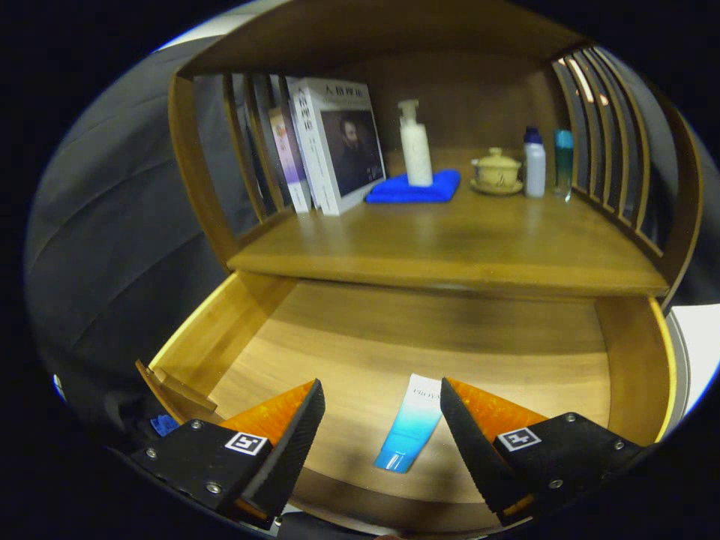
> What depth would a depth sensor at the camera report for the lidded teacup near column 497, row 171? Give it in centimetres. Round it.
Approx. 31 cm
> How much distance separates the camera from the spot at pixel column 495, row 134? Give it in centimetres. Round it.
Approx. 36 cm
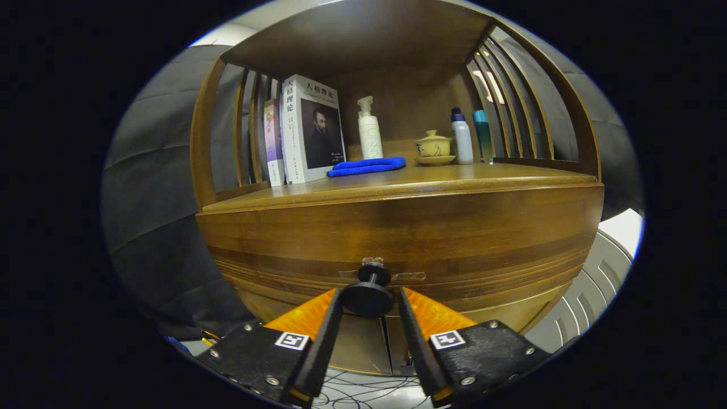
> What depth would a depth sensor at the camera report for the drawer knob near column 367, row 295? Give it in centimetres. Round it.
Approx. 12 cm
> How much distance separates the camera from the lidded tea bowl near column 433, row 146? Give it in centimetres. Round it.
Approx. 33 cm
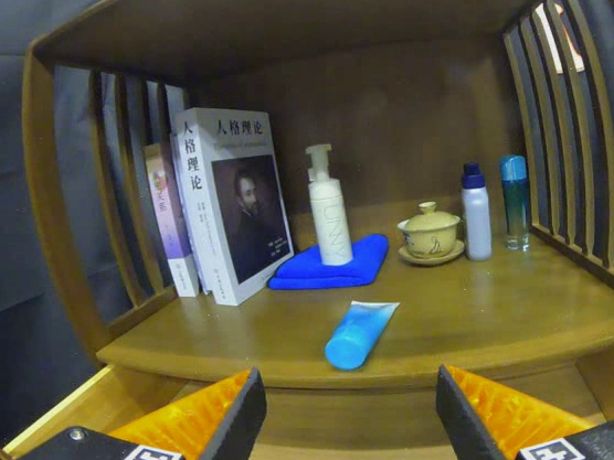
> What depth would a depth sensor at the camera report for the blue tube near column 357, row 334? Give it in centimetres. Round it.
Approx. 26 cm
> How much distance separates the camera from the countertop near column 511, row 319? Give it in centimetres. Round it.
Approx. 27 cm
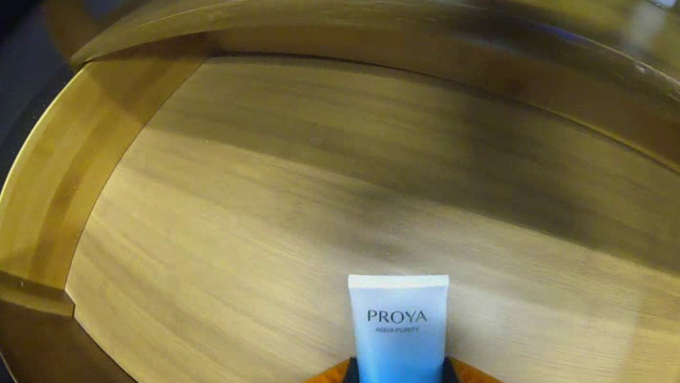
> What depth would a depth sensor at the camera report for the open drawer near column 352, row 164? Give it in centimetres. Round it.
Approx. 20 cm
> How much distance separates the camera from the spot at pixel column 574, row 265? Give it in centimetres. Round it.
Approx. 14 cm
